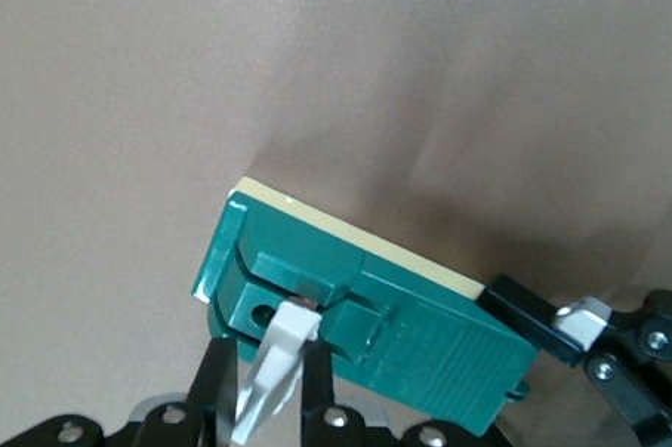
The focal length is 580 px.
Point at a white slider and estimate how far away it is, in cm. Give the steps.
Pixel: (274, 373)
Opposite edges: (242, 444), (304, 306)
Apparent size = sqrt((304 - 242)^2 + (444 - 306)^2) = 151 px
Actual size ≈ 4.3 cm
Depth = focal length * actual size / apparent size = 580 * 4.3 / 151 = 16.5 cm
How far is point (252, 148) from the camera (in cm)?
21.4
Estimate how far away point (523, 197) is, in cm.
20.3
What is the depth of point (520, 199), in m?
0.20
